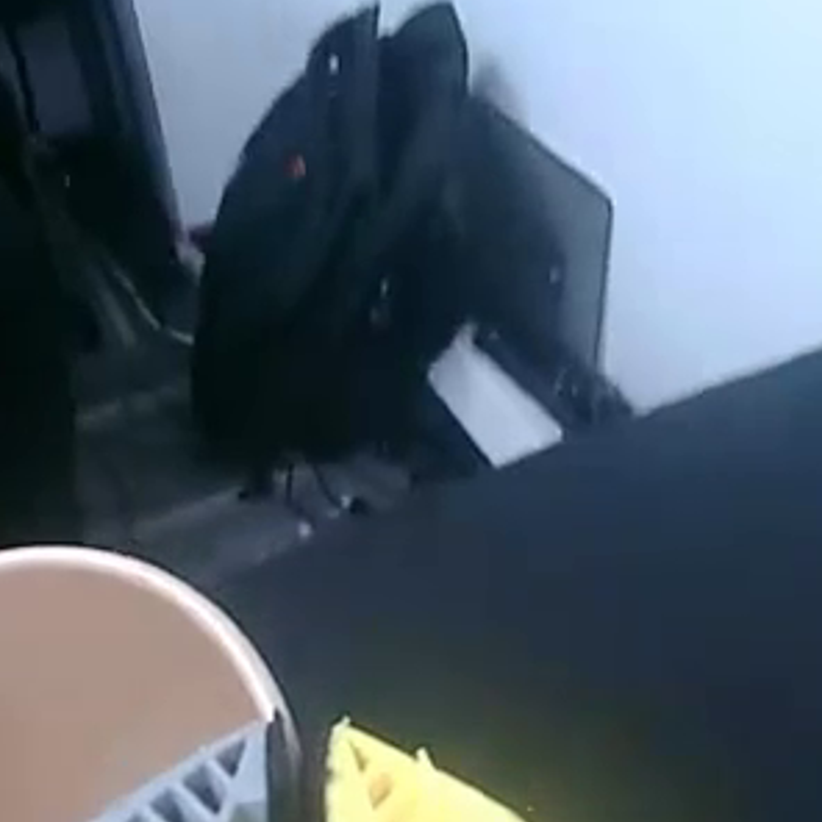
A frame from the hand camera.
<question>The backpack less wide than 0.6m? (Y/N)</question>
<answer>Y</answer>
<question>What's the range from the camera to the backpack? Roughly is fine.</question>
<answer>1.5m</answer>
